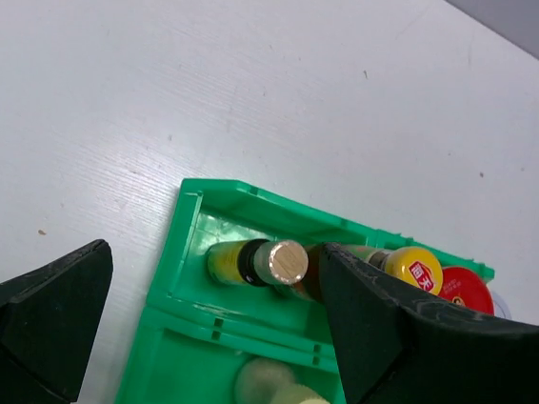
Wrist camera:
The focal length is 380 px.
the green tray at pixel [184, 365] left or right of hand:
left
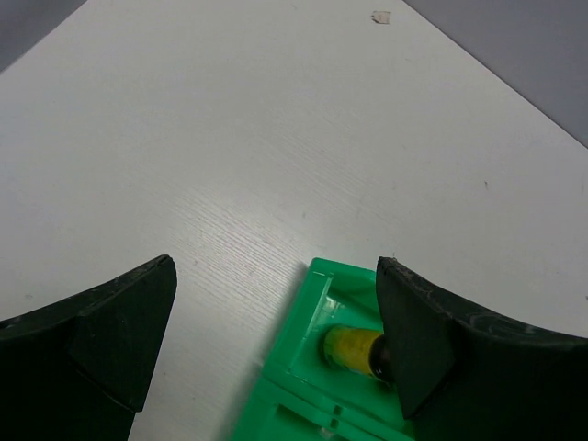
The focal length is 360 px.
the green tray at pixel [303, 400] left or right of hand:
right
